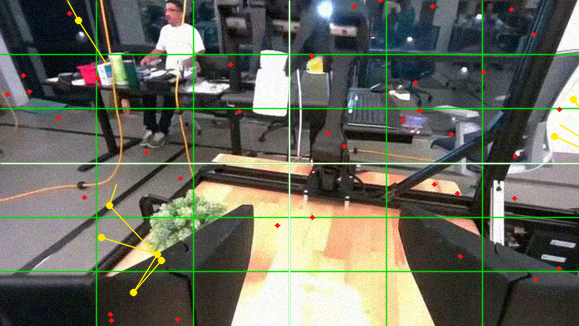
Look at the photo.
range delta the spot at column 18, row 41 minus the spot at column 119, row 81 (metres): 1.96
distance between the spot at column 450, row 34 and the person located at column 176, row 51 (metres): 3.00
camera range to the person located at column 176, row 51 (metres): 2.50
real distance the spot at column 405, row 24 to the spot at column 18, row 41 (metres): 5.45
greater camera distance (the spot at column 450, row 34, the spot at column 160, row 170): spot at column 450, row 34
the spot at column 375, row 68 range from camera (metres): 3.63
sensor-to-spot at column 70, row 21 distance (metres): 4.13
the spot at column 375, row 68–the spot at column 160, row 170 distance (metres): 2.75
